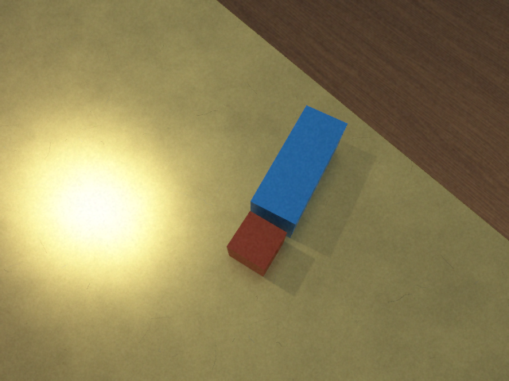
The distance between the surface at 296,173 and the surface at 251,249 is 2.6 in.
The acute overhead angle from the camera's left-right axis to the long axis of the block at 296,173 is 62°.
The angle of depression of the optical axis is 68°.
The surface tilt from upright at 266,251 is 90°.
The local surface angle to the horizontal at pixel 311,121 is 0°.
